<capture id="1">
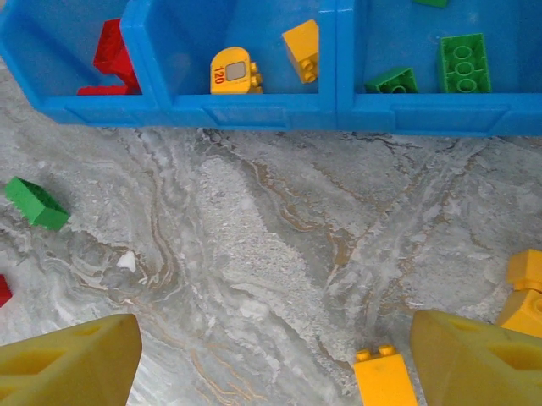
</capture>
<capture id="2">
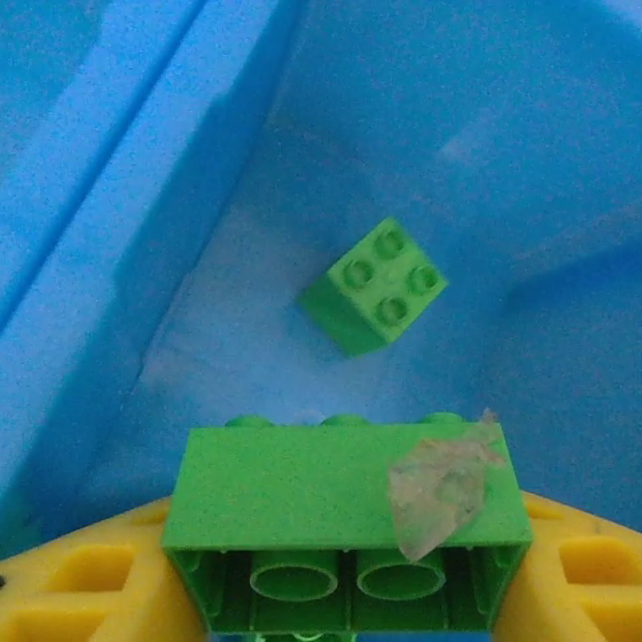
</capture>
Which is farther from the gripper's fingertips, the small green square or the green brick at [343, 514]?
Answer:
The small green square
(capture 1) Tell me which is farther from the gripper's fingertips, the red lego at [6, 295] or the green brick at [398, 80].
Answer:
The red lego
